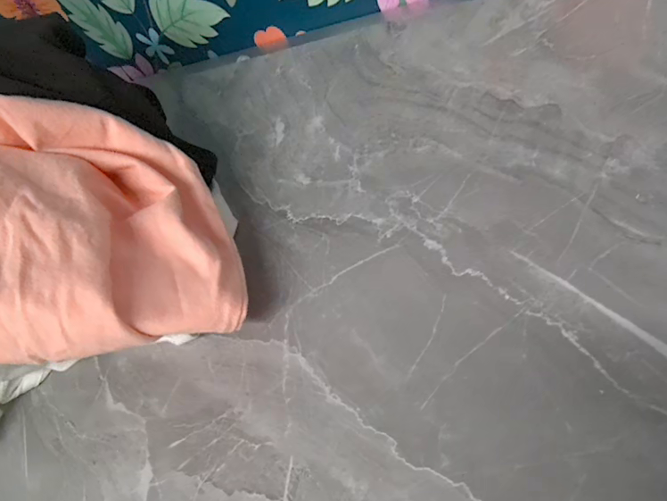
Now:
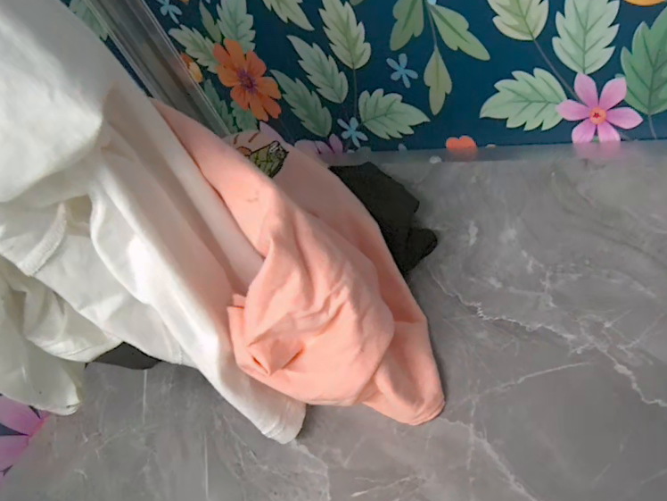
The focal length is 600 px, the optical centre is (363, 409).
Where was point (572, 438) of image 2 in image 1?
[385, 331]
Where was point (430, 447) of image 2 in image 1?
[245, 375]
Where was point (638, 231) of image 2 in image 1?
[442, 91]
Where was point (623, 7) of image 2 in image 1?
out of view
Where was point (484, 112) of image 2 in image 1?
out of view
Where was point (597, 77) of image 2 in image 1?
out of view
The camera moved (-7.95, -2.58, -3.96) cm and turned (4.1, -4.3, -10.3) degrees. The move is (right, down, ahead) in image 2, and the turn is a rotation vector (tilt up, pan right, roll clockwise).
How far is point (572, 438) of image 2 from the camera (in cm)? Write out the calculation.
In image 1: (385, 331)
Lens distortion: small
Without the rotation = (385, 331) rotated by (-4.1, 4.3, 10.3) degrees = (440, 383)
Shift in x = 440 − 572 = -132 px
Pixels from centre = 440 − 363 = 77 px
Depth = (focal length × move right − pixels from centre × move ahead) / shift = (600 × (-7.95) − 77 × (-3.96)) / (-132) = (-4770 − (-304.92)) / (-132) = -4465.08 / (-132) = 33.8 cm
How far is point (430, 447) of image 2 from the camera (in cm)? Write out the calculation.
In image 1: (245, 375)
Lens distortion: small
Without the rotation = (245, 375) rotated by (-4.1, 4.3, 10.3) degrees = (295, 402)
Shift in x = 295 − 430 = -135 px
Pixels from centre = 295 − 363 = -68 px
Depth = (focal length × move right − pixels from centre × move ahead) / shift = (600 × (-7.95) − (-68) × (-3.96)) / (-135) = (-4770 − 269.28) / (-135) = -5039.28 / (-135) = 37.3 cm
